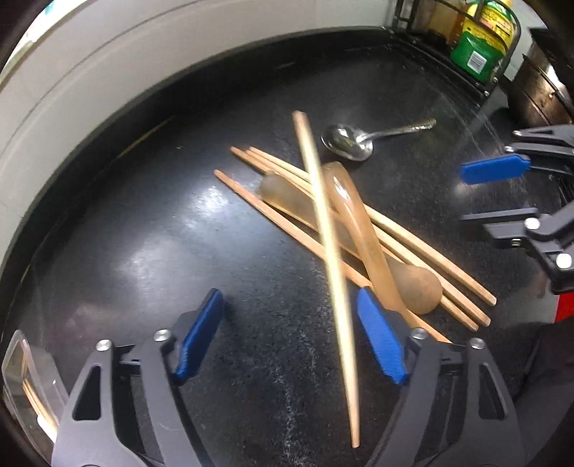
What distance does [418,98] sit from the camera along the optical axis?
0.210 metres

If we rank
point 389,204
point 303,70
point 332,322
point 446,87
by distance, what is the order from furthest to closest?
point 446,87 > point 303,70 > point 389,204 > point 332,322

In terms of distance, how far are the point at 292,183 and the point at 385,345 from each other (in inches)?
4.32

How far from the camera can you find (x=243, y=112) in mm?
186

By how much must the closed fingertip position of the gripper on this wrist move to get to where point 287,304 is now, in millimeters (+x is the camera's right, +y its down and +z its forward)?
(0, 6, -7)

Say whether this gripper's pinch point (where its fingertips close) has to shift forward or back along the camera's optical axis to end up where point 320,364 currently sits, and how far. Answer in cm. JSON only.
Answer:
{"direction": "back", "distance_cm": 2.1}

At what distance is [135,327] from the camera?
114 millimetres

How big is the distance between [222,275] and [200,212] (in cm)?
4.8

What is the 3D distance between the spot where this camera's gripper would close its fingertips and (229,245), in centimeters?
4.6

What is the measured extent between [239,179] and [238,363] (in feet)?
0.406

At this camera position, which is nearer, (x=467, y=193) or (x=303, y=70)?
(x=467, y=193)

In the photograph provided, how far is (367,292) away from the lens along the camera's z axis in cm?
10.5

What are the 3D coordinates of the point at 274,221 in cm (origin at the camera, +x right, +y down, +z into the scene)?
(-0.8, -0.7, 14.1)

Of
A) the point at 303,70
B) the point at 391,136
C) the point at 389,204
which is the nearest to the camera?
the point at 389,204

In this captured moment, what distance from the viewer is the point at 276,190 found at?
14.0 centimetres

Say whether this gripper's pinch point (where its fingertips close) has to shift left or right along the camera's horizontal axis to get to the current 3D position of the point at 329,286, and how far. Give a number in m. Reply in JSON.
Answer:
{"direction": "right", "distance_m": 0.026}

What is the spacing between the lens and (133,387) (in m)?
0.097

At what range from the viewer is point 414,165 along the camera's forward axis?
16.4 cm

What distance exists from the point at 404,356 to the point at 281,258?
8.9 cm

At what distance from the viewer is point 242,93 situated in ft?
0.652

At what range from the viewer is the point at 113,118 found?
143 mm

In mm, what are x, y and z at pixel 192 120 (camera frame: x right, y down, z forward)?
(-95, -112, 184)

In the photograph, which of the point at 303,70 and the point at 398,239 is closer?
the point at 398,239

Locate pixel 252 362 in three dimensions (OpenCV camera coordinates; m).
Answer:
(-0.020, 0.074, 0.110)

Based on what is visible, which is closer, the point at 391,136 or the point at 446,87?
the point at 391,136

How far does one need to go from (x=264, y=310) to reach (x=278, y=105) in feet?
0.598
